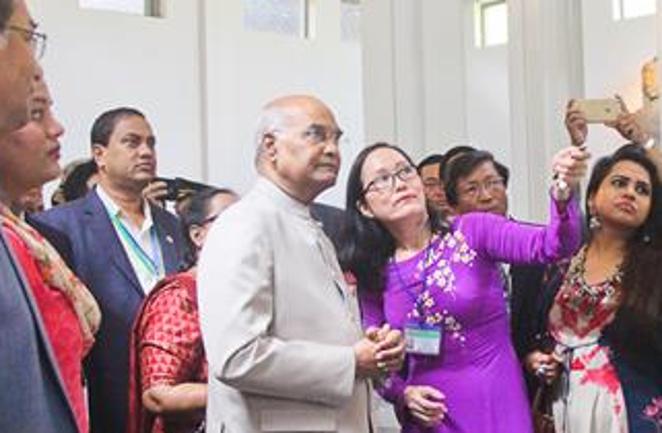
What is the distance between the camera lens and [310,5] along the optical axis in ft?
37.8

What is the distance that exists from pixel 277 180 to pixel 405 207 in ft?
1.42

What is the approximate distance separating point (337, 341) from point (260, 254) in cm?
26

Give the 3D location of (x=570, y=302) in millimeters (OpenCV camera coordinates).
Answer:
(624, 224, 2761)

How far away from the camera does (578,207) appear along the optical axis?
2541 mm

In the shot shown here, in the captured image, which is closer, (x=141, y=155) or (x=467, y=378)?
(x=467, y=378)

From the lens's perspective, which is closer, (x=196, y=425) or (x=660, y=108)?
(x=196, y=425)

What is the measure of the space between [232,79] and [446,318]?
8.29 meters

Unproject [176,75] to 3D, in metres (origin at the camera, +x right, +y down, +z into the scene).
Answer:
(-1.46, -1.35, 10.44)

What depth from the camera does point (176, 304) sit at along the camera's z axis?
2.48 m

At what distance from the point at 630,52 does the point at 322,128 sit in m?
8.38

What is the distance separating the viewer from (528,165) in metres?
5.68

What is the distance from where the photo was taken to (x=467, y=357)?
2.63 metres

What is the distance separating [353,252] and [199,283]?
0.63 m

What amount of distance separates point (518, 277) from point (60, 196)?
218 cm

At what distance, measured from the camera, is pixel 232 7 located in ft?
35.1

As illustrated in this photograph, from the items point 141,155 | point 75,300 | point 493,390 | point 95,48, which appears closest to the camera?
point 75,300

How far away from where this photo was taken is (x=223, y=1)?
10.7 m

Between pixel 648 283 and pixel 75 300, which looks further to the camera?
pixel 648 283

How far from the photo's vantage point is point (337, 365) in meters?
2.16

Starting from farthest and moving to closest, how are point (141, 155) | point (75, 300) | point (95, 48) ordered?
1. point (95, 48)
2. point (141, 155)
3. point (75, 300)

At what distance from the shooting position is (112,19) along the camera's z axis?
9990 millimetres

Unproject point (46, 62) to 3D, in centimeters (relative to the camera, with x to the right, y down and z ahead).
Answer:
(-240, -131, 944)
